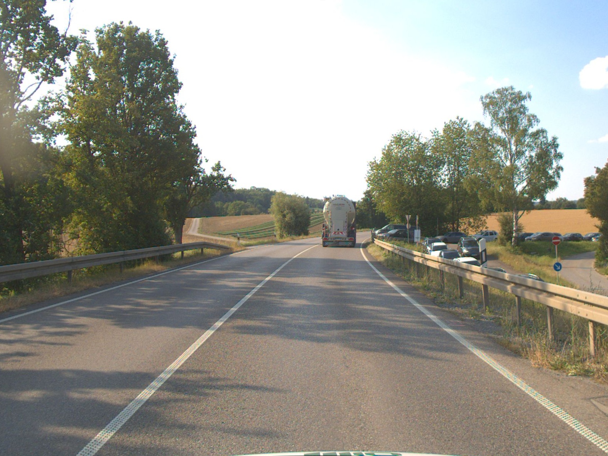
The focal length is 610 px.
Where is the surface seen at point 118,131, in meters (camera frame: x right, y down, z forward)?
(-7.59, -3.78, 25.29)

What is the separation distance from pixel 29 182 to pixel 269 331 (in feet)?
44.7

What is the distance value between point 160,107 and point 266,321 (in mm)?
24036

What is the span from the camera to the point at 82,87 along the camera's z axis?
85.9 ft

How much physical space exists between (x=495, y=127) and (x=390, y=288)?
155ft

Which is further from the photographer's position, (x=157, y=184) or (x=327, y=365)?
(x=157, y=184)

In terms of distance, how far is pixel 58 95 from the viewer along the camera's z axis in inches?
994

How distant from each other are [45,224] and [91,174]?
7337 millimetres

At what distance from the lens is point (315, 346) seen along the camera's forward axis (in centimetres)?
780

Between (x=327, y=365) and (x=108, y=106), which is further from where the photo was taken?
(x=108, y=106)

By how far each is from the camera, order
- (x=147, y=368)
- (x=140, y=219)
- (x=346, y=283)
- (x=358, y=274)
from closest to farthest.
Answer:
(x=147, y=368) → (x=346, y=283) → (x=358, y=274) → (x=140, y=219)

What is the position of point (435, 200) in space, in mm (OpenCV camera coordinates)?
(17060, -3398, 79104)

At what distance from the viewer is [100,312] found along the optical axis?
11013mm

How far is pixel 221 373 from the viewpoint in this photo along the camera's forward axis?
644 cm

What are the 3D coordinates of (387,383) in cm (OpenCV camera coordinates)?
(81, 144, 595)

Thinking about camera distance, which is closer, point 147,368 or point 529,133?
point 147,368

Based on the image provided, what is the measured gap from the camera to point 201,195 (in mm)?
61394

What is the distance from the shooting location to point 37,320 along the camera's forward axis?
33.0ft

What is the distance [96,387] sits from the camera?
589 centimetres

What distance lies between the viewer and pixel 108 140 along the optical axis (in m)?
26.5

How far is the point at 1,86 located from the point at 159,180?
1272 cm

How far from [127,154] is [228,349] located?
67.7 feet

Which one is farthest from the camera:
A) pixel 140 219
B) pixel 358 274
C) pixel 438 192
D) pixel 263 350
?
pixel 438 192
